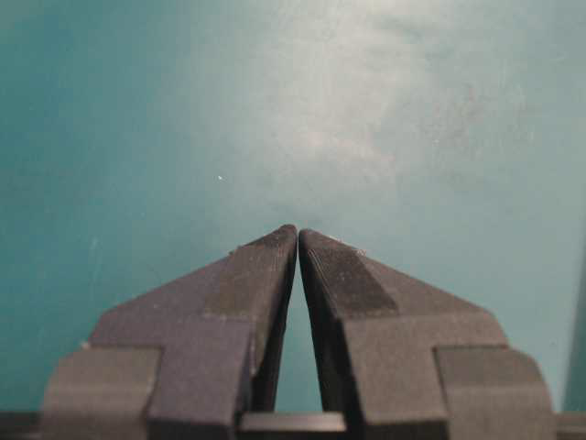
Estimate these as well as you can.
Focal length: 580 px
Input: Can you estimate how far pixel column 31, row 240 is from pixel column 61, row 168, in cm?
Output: 3.3 cm
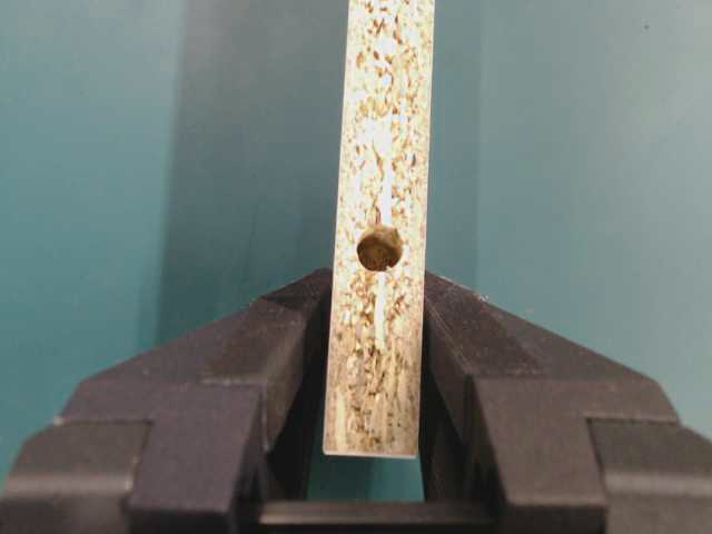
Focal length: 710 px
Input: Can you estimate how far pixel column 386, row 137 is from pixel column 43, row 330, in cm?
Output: 9.6 cm
